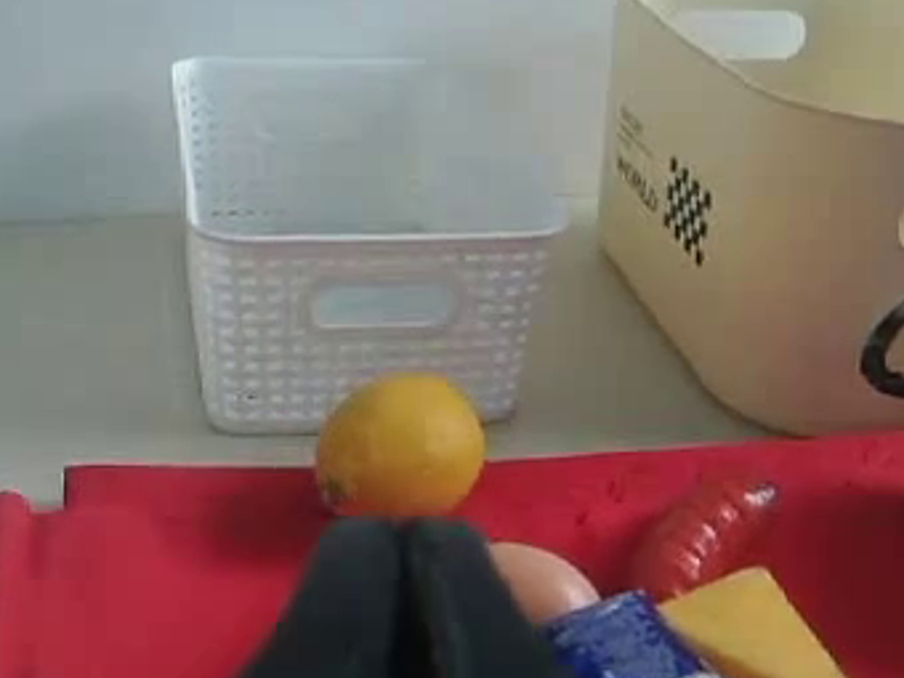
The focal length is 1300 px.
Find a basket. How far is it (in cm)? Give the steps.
Position in the image: (413, 277)
Edges: (187, 249), (561, 224)
Size in the image = √((561 - 187)² + (249 - 224)²) = 375 px
Real size ≈ 15.4 cm
Distance from the camera = focal length × real size / size in the image = 1300 × 15.4 / 375 = 53.4 cm
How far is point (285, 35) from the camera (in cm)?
66.9
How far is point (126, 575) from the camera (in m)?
0.421
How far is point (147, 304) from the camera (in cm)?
60.5
